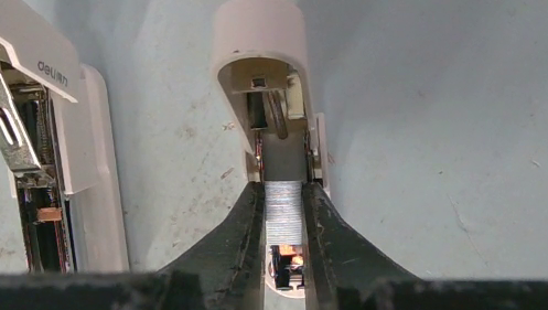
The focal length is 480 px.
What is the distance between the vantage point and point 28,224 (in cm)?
15.7

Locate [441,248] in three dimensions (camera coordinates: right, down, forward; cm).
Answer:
(6.1, 3.4, 17.1)

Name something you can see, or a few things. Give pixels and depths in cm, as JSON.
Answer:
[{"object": "magazine channel", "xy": [285, 161], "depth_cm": 14.8}]

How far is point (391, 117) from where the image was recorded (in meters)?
0.166

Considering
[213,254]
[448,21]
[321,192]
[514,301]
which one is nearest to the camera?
[514,301]

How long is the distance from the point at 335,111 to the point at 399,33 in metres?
0.035

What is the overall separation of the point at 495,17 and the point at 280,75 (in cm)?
9.2

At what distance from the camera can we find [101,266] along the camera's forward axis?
6.80 inches

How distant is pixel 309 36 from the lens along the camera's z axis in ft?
0.539

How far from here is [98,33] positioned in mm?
172

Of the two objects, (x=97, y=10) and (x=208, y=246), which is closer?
(x=208, y=246)

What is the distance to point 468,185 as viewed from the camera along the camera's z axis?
16.7 cm

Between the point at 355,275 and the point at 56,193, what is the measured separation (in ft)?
0.367

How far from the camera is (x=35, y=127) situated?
145 millimetres

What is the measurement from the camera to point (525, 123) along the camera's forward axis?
0.161 meters

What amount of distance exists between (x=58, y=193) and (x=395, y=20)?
4.92 inches

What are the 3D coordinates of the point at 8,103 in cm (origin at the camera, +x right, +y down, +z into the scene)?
(-7.6, -1.5, 13.6)

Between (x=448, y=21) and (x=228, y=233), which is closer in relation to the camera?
(x=228, y=233)
